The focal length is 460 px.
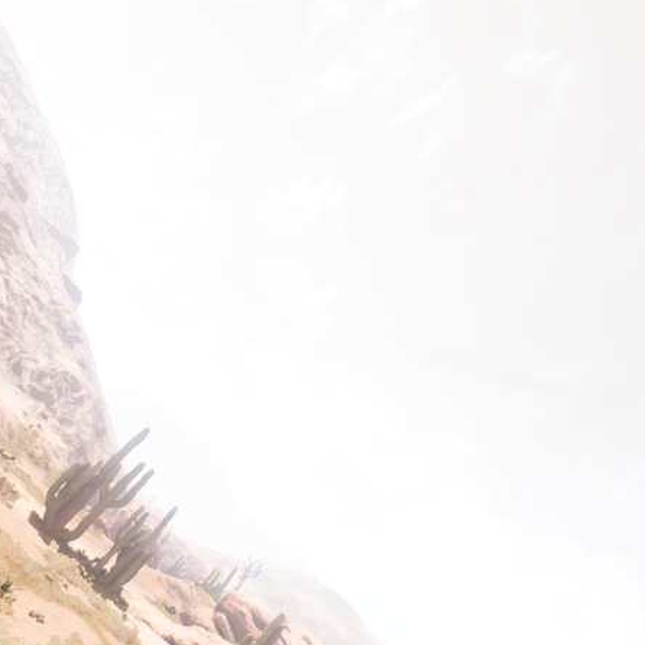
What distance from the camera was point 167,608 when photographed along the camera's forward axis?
23.3 meters

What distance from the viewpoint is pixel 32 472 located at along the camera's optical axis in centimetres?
2595

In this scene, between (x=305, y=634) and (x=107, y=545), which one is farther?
(x=305, y=634)

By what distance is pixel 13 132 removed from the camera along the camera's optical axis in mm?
67733

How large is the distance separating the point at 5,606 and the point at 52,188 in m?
84.8

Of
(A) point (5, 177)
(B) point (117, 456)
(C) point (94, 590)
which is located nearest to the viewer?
(C) point (94, 590)

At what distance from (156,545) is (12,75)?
75251 millimetres

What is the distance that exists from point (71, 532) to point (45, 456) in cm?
1504

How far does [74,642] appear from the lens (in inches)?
337

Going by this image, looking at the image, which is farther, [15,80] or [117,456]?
[15,80]

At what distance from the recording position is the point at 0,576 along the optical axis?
27.0 ft

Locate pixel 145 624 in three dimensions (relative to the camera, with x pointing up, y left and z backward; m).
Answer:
(-11.94, 7.06, -16.53)

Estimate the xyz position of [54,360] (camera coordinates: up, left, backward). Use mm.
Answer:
(-4241, 29102, -46299)

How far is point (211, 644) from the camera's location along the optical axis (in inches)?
756

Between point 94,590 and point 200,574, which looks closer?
point 94,590

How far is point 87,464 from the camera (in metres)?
18.4

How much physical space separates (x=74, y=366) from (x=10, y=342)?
1123 centimetres

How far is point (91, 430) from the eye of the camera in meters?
47.8

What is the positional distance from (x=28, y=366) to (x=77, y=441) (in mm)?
8992

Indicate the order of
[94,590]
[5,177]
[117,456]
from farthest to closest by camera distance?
[5,177]
[117,456]
[94,590]

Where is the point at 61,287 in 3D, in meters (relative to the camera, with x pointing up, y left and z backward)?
(4.52, 35.01, -58.13)

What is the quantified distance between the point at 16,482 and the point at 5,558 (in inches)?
564

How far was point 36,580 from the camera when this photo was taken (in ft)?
30.7
